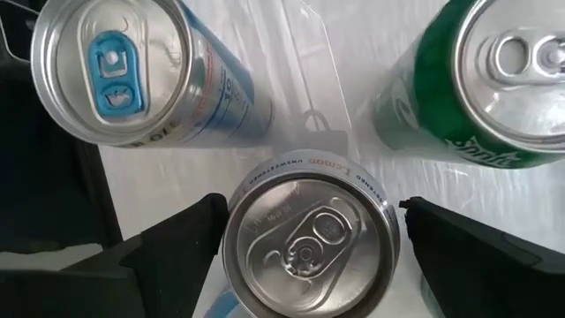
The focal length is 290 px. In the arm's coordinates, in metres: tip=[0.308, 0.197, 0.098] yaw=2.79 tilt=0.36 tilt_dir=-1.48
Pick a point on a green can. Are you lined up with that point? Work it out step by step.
Green can: at (511, 71)
Where the gripper would land: (314, 209)
Gap right in the image ≈ 0.058 m
Gap up in the image ≈ 0.046 m
Image right, in the arm's axes = (cos(yaw), sin(yaw)) = (cos(2.79), sin(2.79)) = (-0.939, 0.344)
Image up, in the arm's axes = (-sin(yaw), cos(yaw)) = (-0.344, -0.939)
Move = gap right * image right + gap up * image up = 0.058 * (-0.939, 0.344) + 0.046 * (-0.344, -0.939) = (-0.070, -0.023) m
Goal = tip + move = (0.308, 0.197) + (-0.070, -0.023) = (0.238, 0.174) m
Distance to move = sqrt((-0.070)^2 + (-0.023)^2) = 0.074 m
Lined up (within 0.02 m)? 0.074 >= 0.02, so no
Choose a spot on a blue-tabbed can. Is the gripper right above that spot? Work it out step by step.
Blue-tabbed can: at (116, 65)
Where the gripper would land: (314, 209)
Gap right in the image ≈ -0.058 m
Gap up in the image ≈ 0.048 m
Image right, in the arm's axes = (cos(yaw), sin(yaw)) = (cos(2.79), sin(2.79)) = (-0.939, 0.344)
Image up, in the arm's axes = (-sin(yaw), cos(yaw)) = (-0.344, -0.939)
Move = gap right * image right + gap up * image up = -0.058 * (-0.939, 0.344) + 0.048 * (-0.344, -0.939) = (0.038, -0.065) m
Goal = tip + move = (0.308, 0.197) + (0.038, -0.065) = (0.346, 0.132) m
Distance to move = sqrt(0.038^2 + (-0.065)^2) = 0.075 m
Lined up (within 0.02 m)? 0.075 >= 0.02, so no
